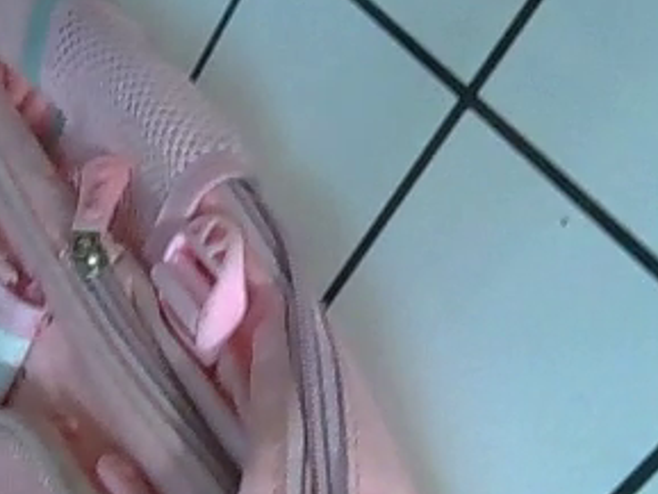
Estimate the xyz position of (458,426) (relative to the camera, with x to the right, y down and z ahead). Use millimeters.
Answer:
(34, 47, 230)

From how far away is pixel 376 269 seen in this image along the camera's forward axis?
25.5 centimetres

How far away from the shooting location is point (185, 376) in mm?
245

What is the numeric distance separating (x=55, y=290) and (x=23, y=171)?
1.82 inches

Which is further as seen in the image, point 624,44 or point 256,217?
point 256,217

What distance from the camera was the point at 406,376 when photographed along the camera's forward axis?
24.3 centimetres

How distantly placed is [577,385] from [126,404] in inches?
4.67

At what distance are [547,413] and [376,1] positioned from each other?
0.129m

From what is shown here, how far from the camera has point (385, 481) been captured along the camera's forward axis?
8.50 inches

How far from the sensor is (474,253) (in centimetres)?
23.3

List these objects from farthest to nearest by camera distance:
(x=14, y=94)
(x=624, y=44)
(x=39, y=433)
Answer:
(x=14, y=94) > (x=39, y=433) > (x=624, y=44)

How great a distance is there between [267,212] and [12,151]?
3.83 inches

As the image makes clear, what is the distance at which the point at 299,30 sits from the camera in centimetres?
28.7

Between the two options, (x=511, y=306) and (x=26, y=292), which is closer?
(x=511, y=306)

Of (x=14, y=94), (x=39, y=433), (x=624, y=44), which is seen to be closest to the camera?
(x=624, y=44)

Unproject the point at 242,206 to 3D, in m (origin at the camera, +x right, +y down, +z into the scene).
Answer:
(-0.024, -0.011, 0.252)

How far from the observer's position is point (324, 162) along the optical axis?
0.273 meters

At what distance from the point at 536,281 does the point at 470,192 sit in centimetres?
3.1

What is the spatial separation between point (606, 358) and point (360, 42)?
0.120m

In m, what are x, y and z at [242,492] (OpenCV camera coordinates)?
(-0.020, 0.058, 0.209)

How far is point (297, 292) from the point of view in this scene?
227mm

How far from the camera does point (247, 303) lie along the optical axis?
0.803 feet

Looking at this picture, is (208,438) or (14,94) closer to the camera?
(208,438)
